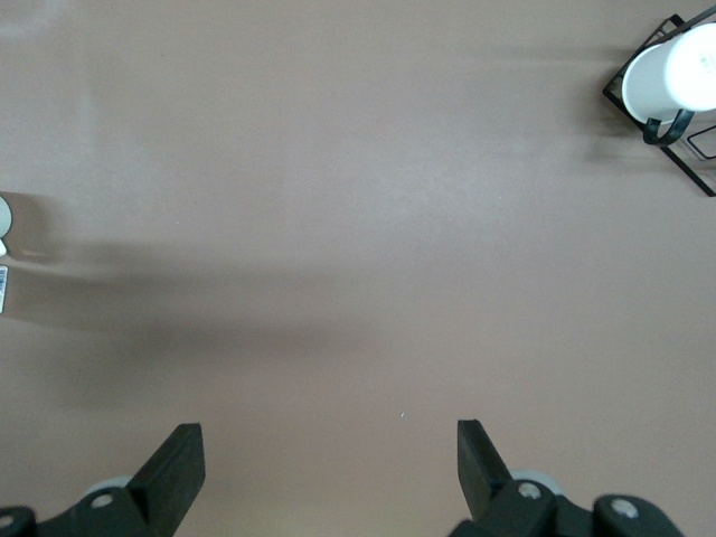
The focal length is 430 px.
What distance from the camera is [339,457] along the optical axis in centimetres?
67.0

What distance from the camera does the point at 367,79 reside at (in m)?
0.599

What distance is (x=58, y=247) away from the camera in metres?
0.635

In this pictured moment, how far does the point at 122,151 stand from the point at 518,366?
65.9 centimetres

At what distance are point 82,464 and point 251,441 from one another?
274 millimetres

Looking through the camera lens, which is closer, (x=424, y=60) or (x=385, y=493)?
(x=424, y=60)

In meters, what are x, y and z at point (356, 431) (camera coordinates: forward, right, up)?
(0.664, -0.007, -0.247)

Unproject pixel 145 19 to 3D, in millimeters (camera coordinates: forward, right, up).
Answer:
(593, -297, 347)

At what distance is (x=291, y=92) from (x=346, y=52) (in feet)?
0.307

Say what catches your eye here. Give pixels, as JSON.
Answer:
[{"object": "black wire rack", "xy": [679, 161]}]

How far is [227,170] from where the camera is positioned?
24.31 inches

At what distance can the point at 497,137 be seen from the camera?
0.606 m

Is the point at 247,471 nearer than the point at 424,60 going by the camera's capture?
No

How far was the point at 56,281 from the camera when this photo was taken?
25.25 inches

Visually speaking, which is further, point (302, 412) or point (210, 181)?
point (302, 412)

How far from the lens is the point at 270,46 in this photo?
0.595 m

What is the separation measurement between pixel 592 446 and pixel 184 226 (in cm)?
70.1

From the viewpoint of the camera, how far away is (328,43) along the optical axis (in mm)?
594
